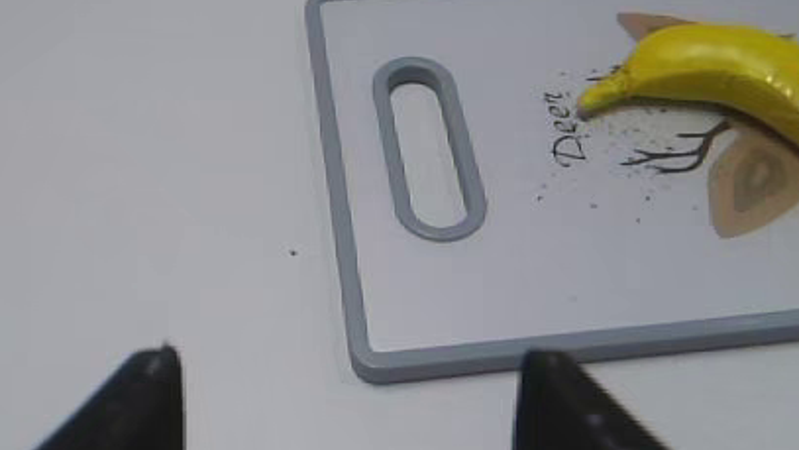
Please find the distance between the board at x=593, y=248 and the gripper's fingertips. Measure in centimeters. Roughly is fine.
30 centimeters.

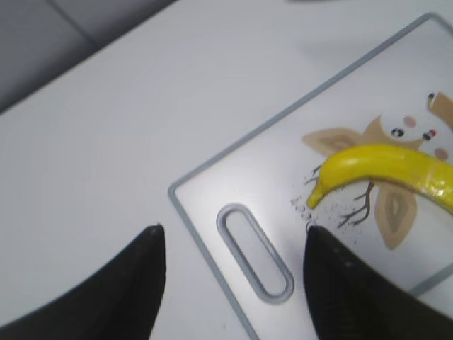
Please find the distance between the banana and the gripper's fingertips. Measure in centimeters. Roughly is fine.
26 centimeters.

